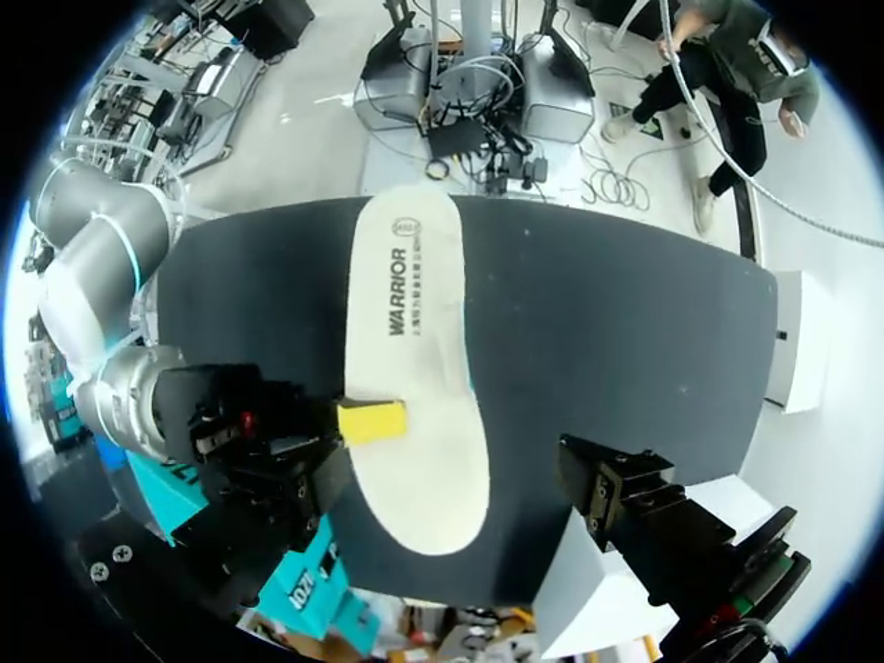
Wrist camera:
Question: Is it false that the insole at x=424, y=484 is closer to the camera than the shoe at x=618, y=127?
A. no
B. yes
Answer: A

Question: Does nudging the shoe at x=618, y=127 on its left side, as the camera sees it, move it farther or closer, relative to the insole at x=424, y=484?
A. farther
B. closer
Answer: A

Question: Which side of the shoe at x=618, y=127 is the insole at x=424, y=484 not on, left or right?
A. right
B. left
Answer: A

